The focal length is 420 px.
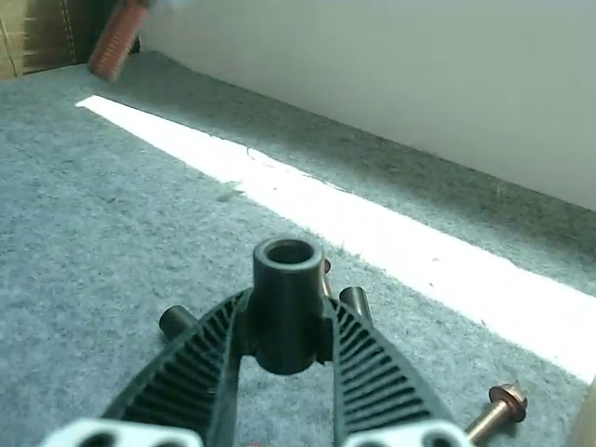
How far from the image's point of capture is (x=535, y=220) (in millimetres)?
389

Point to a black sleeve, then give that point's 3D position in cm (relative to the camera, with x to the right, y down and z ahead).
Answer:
[288, 279], at (-0.5, 1.4, 10.7)

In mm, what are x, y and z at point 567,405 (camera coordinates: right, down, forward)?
(147, 103, 238)

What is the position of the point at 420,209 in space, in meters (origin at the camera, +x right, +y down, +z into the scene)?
(0.104, -0.014, 0.389)

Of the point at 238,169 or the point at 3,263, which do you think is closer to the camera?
the point at 3,263

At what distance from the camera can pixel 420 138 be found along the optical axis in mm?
486

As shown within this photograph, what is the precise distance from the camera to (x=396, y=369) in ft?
0.305

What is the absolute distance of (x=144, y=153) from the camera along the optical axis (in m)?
0.433

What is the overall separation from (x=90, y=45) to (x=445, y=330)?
67.6 centimetres

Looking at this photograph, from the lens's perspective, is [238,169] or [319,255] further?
[238,169]

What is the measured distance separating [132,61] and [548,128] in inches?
23.40

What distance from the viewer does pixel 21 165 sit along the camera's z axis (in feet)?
1.300

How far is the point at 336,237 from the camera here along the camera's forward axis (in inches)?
13.62

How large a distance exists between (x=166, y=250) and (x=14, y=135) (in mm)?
265

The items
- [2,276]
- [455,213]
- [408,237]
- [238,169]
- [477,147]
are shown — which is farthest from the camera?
[477,147]

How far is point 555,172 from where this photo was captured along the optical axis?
1.369 feet

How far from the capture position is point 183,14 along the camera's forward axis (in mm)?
625

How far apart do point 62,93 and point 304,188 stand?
368mm
